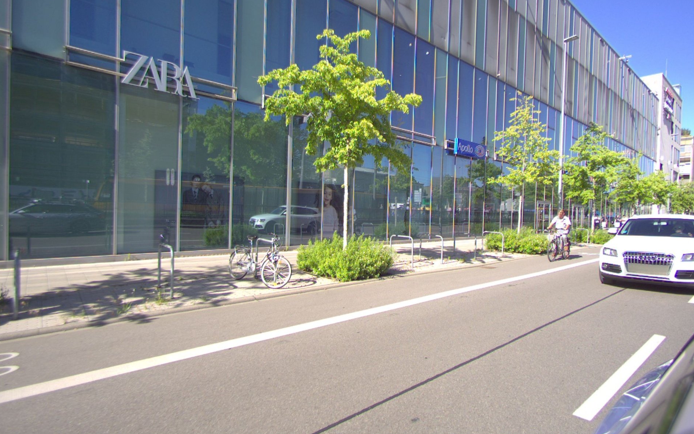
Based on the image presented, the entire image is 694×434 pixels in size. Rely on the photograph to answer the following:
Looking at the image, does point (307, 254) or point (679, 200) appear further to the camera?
point (679, 200)

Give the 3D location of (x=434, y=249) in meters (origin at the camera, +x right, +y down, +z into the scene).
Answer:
(3.47, 1.22, 14.41)

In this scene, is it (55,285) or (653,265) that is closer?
(55,285)

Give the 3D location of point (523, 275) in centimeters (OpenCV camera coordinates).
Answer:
(456, 144, 946)

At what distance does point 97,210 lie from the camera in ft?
29.0

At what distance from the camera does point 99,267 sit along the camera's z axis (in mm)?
8310

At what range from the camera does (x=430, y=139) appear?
1722 cm

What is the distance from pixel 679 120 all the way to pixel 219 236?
73.4m

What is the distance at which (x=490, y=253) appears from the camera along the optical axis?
13897 mm

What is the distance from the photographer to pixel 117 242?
932 cm

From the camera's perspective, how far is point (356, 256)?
8.46 meters

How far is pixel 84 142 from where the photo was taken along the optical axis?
8.64 metres

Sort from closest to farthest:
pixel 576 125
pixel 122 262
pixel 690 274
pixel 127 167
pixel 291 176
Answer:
pixel 690 274
pixel 122 262
pixel 127 167
pixel 291 176
pixel 576 125

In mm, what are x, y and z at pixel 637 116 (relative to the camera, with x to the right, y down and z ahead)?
(33167, -11074, 41749)

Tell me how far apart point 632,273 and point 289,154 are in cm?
972

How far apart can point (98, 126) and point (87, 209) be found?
77.4 inches

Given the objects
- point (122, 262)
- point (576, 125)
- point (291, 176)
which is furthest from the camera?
point (576, 125)

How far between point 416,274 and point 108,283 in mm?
6752

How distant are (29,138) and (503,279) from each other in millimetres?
11359

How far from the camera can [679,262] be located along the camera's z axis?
7.22 m

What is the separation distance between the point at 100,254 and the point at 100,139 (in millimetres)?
2725

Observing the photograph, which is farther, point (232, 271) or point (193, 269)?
point (193, 269)

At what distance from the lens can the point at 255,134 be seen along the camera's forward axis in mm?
14123
